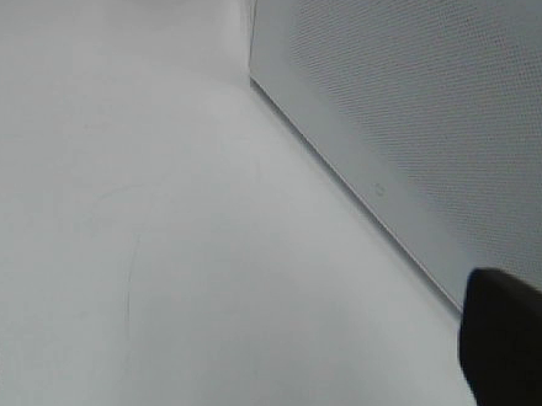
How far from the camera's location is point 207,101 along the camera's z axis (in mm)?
522

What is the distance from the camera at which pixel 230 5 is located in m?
0.615

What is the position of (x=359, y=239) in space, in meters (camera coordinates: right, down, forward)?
(0.063, 0.026, 0.446)

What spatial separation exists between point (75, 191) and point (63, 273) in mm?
72

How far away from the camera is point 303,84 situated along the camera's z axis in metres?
0.464

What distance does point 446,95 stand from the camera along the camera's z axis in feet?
1.143

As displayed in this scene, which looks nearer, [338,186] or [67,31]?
[338,186]

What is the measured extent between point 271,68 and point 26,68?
219mm

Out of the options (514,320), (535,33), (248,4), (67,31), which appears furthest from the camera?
(248,4)

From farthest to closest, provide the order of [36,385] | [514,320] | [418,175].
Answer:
[418,175] → [36,385] → [514,320]

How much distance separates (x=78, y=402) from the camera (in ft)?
1.145

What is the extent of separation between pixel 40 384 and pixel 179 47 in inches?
13.18

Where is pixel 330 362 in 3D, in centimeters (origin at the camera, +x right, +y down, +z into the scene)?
(3.7, 9.9, 38.4)

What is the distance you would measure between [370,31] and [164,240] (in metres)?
0.196

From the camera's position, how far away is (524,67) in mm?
301

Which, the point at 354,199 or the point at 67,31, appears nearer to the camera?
the point at 354,199

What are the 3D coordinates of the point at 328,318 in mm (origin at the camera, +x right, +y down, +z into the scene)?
(37, 75, 403)

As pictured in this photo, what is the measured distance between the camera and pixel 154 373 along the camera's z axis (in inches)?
14.39

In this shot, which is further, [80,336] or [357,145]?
[357,145]

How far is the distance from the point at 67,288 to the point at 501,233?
26.9cm

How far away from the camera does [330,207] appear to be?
1.515ft

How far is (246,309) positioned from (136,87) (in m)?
0.235

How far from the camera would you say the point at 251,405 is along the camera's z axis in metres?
0.361
